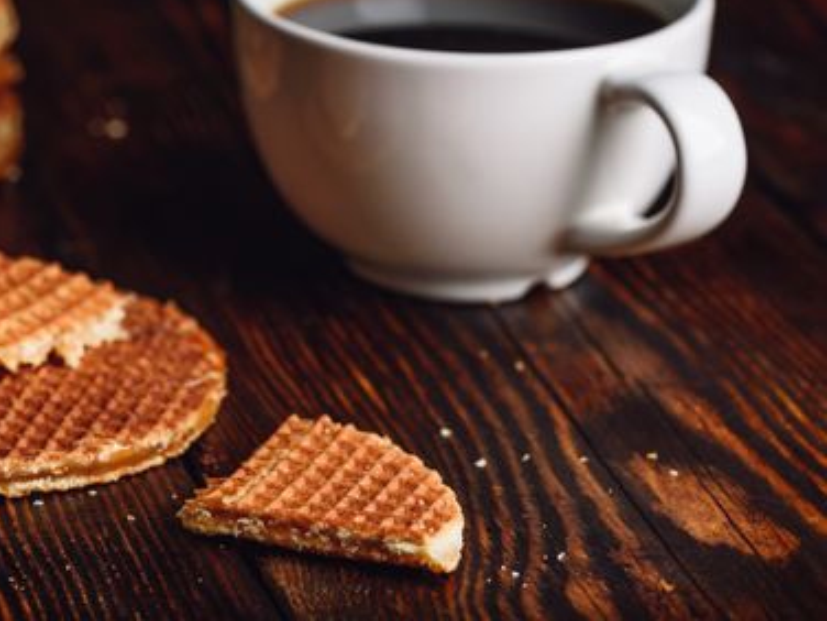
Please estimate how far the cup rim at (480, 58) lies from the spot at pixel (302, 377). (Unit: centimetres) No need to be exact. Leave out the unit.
7

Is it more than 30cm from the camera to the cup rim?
yep

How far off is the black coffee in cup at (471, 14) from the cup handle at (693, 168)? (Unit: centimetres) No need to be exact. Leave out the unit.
8

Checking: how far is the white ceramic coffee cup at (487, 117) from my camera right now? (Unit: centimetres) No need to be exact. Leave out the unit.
57

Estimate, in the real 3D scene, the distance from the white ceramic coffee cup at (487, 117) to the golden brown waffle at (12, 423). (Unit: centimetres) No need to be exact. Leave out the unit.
11

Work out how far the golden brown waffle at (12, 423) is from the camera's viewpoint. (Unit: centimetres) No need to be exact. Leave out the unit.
54

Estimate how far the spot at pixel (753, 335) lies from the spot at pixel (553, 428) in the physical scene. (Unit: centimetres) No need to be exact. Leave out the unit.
6

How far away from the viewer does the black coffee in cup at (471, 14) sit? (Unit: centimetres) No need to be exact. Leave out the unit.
62

